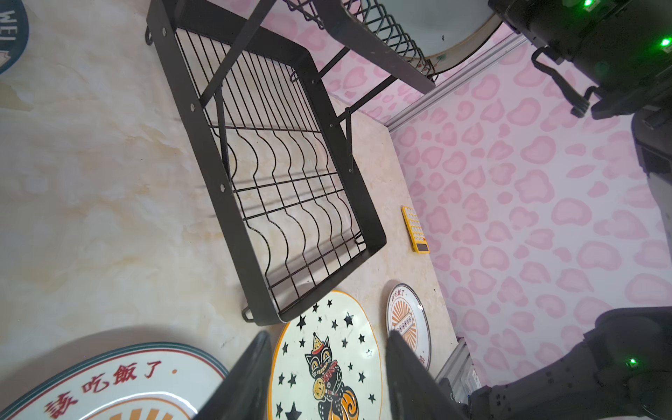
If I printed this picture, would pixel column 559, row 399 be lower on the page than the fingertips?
yes
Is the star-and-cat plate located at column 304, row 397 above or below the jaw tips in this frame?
below
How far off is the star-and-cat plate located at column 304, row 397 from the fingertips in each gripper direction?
2.8 cm left, 25.4 cm down, 11.0 cm forward
